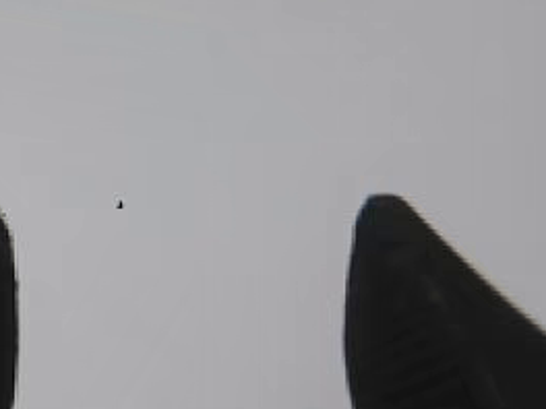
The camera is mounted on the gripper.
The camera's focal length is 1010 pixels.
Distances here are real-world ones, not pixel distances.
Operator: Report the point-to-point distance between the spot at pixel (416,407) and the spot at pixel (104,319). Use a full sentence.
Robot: The distance from the spot at pixel (416,407) to the spot at pixel (104,319) is 25.2 cm.
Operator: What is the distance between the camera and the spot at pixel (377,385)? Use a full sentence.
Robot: The spot at pixel (377,385) is at a depth of 11.2 cm.
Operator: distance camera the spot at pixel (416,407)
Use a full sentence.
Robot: The scene depth at the spot at pixel (416,407) is 9.9 cm.
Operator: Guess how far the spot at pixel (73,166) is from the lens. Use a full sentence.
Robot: The estimated depth of the spot at pixel (73,166) from the camera is 36.4 cm.
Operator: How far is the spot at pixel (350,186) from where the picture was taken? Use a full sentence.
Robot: The spot at pixel (350,186) is at a depth of 37.5 cm.
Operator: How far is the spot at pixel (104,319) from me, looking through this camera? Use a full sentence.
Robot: The distance from the camera to the spot at pixel (104,319) is 34.0 cm.
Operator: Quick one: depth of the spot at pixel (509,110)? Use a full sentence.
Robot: The spot at pixel (509,110) is at a depth of 40.0 cm.
